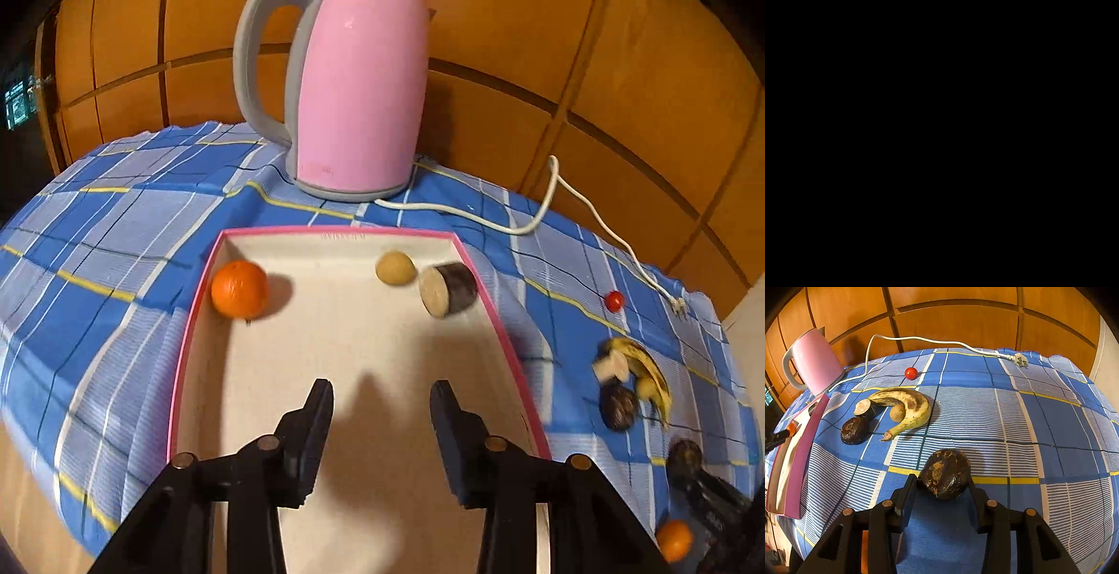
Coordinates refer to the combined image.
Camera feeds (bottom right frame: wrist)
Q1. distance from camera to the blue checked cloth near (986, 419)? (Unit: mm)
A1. 166mm

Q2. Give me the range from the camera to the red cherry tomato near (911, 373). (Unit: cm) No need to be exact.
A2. 23cm

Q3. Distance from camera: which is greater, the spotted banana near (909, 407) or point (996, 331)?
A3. point (996, 331)

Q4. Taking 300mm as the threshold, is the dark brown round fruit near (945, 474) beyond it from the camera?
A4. no

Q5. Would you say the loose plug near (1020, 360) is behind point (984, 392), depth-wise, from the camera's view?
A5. yes

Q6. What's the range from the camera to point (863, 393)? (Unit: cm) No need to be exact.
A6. 24cm

